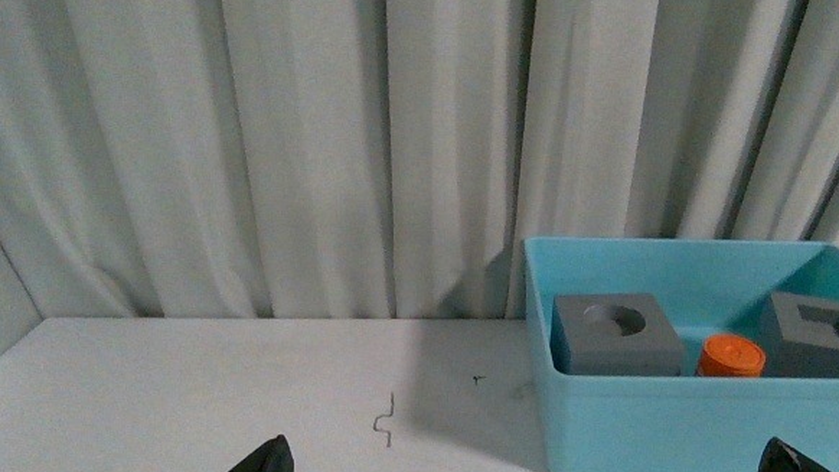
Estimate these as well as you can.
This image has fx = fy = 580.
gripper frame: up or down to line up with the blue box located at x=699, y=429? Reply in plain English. It's down in the gripper's frame.
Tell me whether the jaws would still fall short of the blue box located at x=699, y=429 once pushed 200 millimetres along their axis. yes
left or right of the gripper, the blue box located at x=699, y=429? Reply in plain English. That's right.
